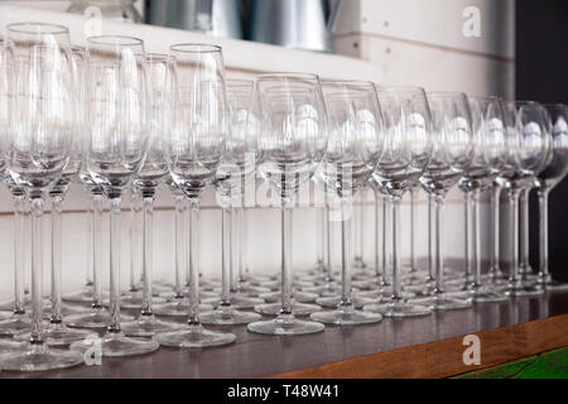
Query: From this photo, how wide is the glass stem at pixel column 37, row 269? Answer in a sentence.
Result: The physical width of the glass stem at pixel column 37, row 269 comes out to 0.7 centimetres.
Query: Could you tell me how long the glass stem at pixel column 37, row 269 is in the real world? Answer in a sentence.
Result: The length of the glass stem at pixel column 37, row 269 is about 10.3 centimetres.
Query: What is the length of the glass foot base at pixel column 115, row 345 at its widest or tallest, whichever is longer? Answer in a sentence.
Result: The maximum extent of the glass foot base at pixel column 115, row 345 is roughly 6.2 centimetres.
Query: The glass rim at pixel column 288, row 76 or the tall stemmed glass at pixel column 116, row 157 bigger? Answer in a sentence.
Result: Looking at the glass rim at pixel column 288, row 76 and the tall stemmed glass at pixel column 116, row 157, the one that is larger in reality is the tall stemmed glass.
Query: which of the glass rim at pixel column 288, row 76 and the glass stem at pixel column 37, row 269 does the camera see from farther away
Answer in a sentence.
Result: Comparing the glass stem at pixel column 37, row 269 and the glass rim at pixel column 288, row 76, the more distant object is the glass rim.
